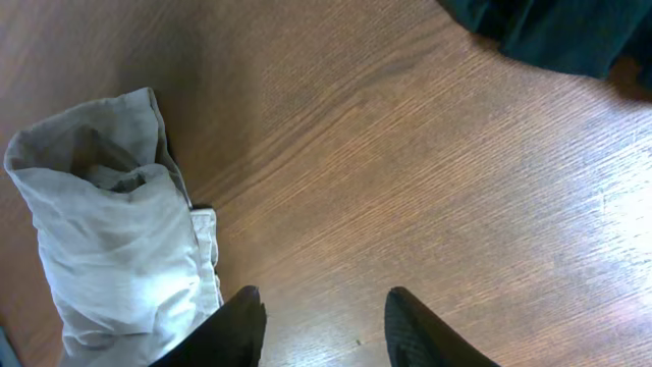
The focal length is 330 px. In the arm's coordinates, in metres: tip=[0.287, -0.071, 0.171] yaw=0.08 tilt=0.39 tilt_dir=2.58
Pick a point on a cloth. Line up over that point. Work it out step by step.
Cloth: pixel (127, 246)
Where the gripper would land: (396, 184)
Gap right in the picture ≈ -0.216 m
Gap up in the picture ≈ -0.056 m
Picture right, in the arm's axes = (cos(yaw), sin(yaw)) = (cos(0.08), sin(0.08)) = (0.997, 0.080)
Picture up, in the arm's axes = (-sin(yaw), cos(yaw)) = (-0.080, 0.997)
Move = gap right × picture right + gap up × picture up = -0.216 × (0.997, 0.080) + (-0.056) × (-0.080, 0.997) = (-0.211, -0.073) m
New position = tip + move = (0.287, -0.071) + (-0.211, -0.073) = (0.076, -0.144) m
Length of the move = √((-0.211)² + (-0.073)²) = 0.223 m
Lined up to begin with (within 0.02 m)? 0.223 ≥ 0.02, so no
